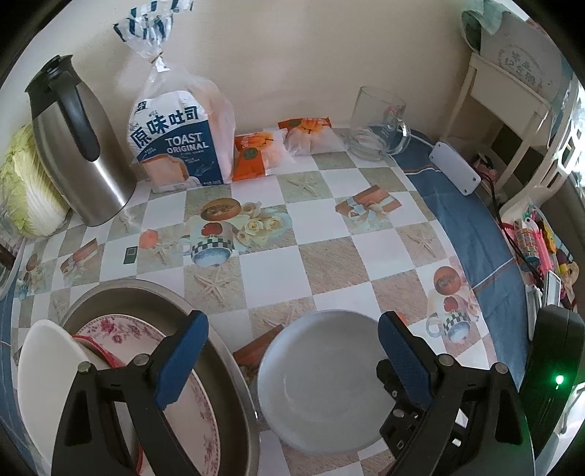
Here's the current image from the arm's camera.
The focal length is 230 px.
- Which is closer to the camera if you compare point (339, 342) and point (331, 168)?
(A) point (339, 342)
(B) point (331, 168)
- A
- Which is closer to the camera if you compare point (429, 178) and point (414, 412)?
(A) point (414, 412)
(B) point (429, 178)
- A
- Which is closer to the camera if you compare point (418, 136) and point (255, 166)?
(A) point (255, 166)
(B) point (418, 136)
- A
